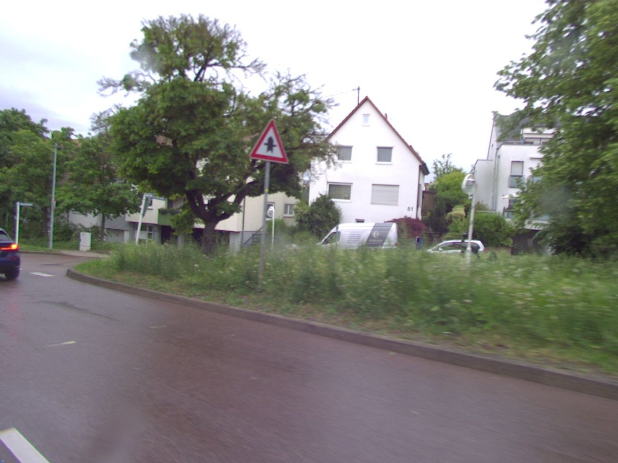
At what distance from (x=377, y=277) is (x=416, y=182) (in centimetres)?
2672

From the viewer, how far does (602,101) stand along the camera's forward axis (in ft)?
38.2

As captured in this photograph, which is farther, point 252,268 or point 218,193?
point 218,193

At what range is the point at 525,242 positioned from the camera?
37.8 meters

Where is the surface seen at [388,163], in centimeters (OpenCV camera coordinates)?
(587, -486, 3298)

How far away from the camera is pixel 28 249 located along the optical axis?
1151 centimetres

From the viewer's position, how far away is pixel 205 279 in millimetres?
9269

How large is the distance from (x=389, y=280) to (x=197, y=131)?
603 cm

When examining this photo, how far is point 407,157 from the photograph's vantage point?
3231cm

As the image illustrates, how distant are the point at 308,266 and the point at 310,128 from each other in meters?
3.81

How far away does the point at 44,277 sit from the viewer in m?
13.2

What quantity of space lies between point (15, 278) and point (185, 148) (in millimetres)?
5846

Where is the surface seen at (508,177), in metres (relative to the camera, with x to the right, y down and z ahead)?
(17.14, -4.54, 37.95)

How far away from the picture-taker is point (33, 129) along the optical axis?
139ft

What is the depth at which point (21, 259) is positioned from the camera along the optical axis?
11222 millimetres

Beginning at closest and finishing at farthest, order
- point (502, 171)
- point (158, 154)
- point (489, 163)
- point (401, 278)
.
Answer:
point (401, 278), point (158, 154), point (502, 171), point (489, 163)

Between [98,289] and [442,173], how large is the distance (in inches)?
1869

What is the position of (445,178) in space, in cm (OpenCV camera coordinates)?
(1299, -485, 4232)

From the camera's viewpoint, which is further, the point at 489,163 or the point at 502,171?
the point at 489,163

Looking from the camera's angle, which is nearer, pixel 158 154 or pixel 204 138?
pixel 204 138

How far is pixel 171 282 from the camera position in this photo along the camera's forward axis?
10075mm

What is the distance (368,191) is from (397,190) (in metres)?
2.05

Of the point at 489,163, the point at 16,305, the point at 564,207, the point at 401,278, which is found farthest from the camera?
the point at 489,163
